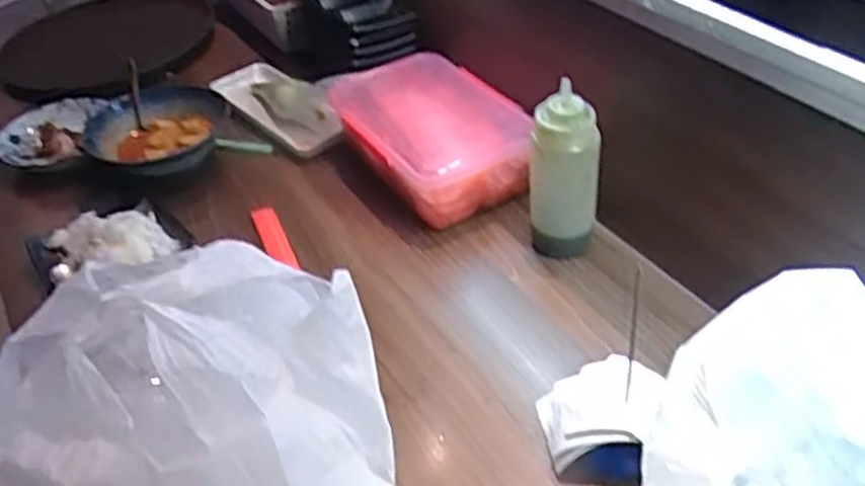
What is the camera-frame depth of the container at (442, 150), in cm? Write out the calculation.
Edge pixels: (375, 67), (505, 200)
True span across the view ≈ 22.8 cm
Span in the image = sqrt((505 - 375)^2 + (200 - 67)^2) = 186 px
Focal length ≈ 800 px
Distance = focal length * true span / span in the image = 800 * 22.8 / 186 = 98.1 cm
